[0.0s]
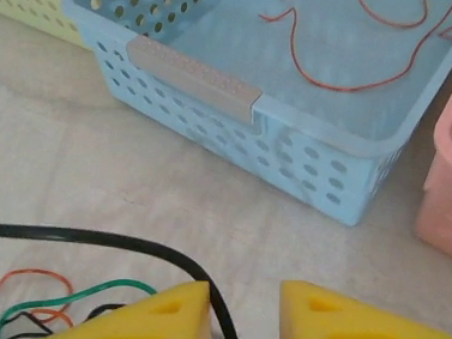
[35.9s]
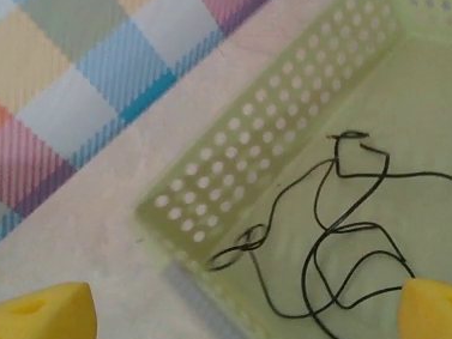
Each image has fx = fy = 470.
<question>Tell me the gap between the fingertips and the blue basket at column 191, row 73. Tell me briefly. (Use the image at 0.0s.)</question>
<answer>Close to 14.9 cm.</answer>
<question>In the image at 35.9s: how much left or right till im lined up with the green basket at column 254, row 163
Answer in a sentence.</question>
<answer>That's 1.0 cm to the right.</answer>
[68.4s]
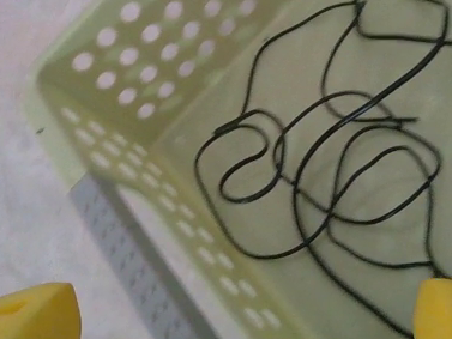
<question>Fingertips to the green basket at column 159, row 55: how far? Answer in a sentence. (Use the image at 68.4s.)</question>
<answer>Distance is 15.5 cm.</answer>
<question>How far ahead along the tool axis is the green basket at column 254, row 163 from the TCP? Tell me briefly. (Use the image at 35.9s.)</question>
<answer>About 24.4 cm, forward only.</answer>
